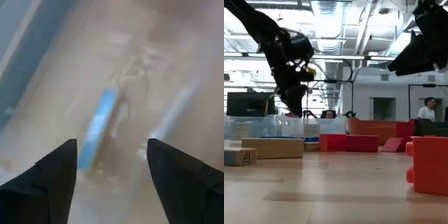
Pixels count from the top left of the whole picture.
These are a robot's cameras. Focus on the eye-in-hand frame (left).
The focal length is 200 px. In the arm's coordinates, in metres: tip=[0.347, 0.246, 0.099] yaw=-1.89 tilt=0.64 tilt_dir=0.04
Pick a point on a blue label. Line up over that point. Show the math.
Blue label: at (99, 127)
Where the gripper would land: (127, 155)
Gap right in the image ≈ -0.026 m
Gap up in the image ≈ 0.026 m
Image right, in the arm's axes = (cos(yaw), sin(yaw)) = (cos(-1.89), sin(-1.89)) = (-0.314, -0.949)
Image up, in the arm's axes = (-sin(yaw), cos(yaw)) = (0.949, -0.314)
Move = gap right * image right + gap up * image up = -0.026 * (-0.314, -0.949) + 0.026 * (0.949, -0.314) = (0.033, 0.017) m
New position = tip + move = (0.347, 0.246) + (0.033, 0.017) = (0.380, 0.263) m
Length of the move = sqrt(0.033^2 + 0.017^2) = 0.037 m
Lined up before moving (within 0.02 m)? 0.037 >= 0.02, so no
